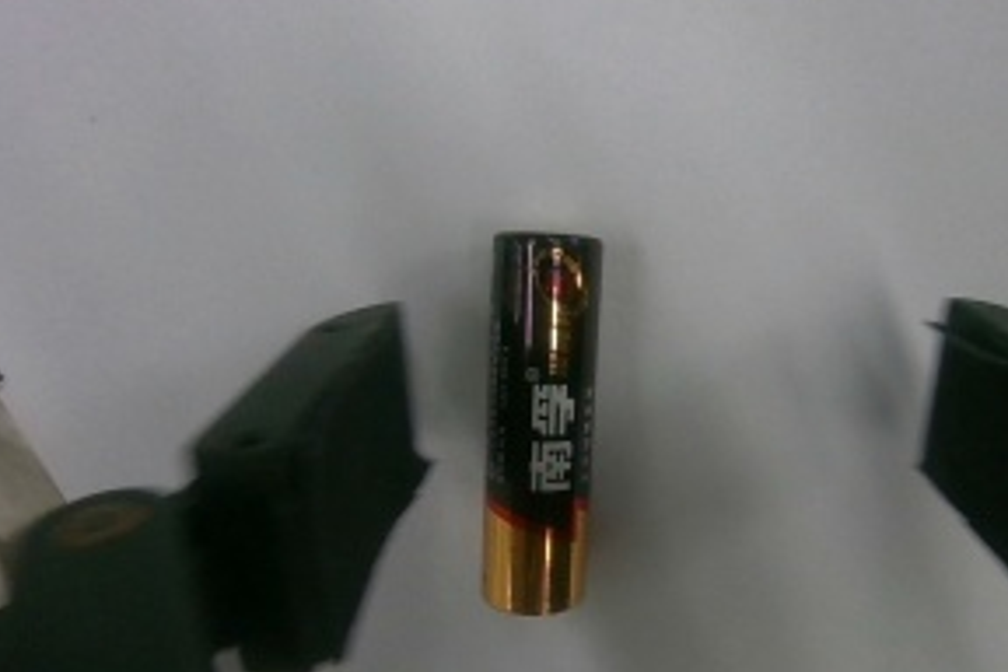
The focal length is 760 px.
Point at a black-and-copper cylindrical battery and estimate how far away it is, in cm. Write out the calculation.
Location: (547, 264)
Endpoints: (531, 614), (548, 236)
Size in pixels = sqrt((548 - 531)^2 + (614 - 236)^2) = 378 px
Actual size: about 4.9 cm
Depth = focal length * actual size / size in pixels = 760 * 4.9 / 378 = 9.9 cm
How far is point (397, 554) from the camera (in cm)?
11.3
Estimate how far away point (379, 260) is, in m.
0.11
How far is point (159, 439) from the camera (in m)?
0.11
